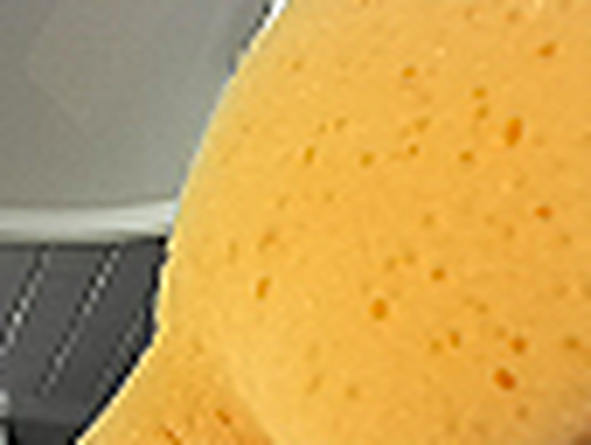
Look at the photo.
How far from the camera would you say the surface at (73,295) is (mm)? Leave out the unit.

775

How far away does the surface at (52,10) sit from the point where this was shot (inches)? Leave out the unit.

11.9

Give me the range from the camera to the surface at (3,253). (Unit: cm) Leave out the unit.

68.4

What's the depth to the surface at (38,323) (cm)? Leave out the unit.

77.7

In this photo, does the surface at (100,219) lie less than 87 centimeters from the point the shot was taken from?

yep

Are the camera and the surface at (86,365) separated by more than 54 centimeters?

yep

